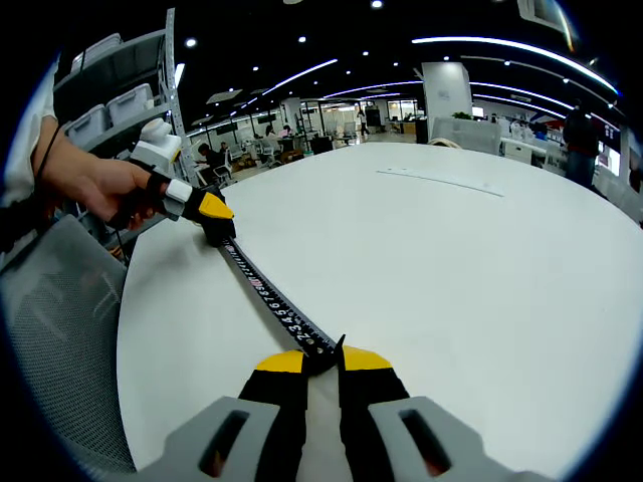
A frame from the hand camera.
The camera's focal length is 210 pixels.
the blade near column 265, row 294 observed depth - 165 mm.
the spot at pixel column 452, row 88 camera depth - 3142 mm.
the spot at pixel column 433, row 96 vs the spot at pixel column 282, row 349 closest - The spot at pixel column 282, row 349.
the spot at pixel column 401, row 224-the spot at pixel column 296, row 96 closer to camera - The spot at pixel column 401, row 224.
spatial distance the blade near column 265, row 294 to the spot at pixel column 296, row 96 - 6840 mm.
